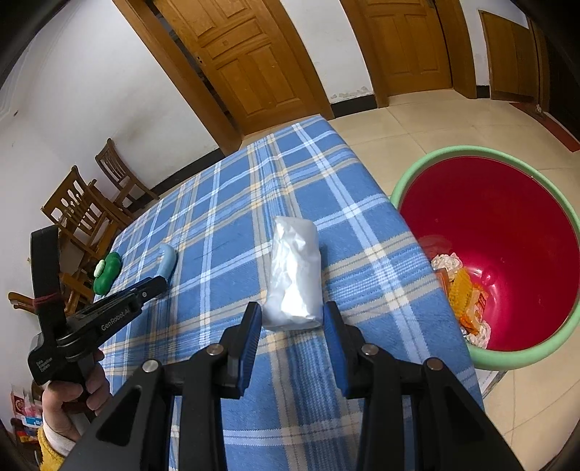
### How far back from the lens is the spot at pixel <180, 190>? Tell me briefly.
The estimated depth of the spot at pixel <180, 190> from the camera is 0.38 m.

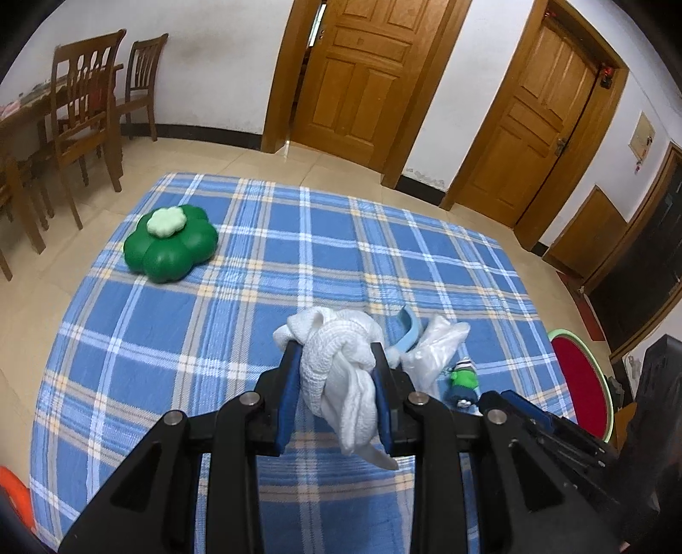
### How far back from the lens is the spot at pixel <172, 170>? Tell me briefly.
The estimated depth of the spot at pixel <172, 170> from the camera is 1.27 m.

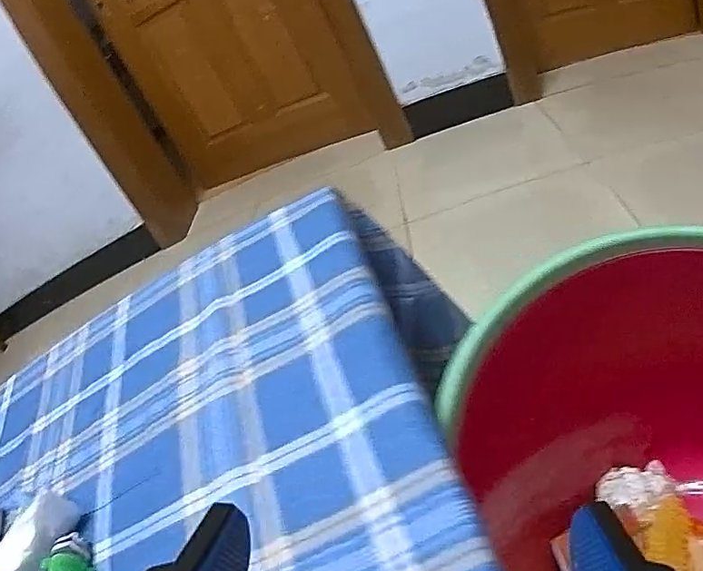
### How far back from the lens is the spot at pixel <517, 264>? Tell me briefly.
The estimated depth of the spot at pixel <517, 264> from the camera is 1.14 m.

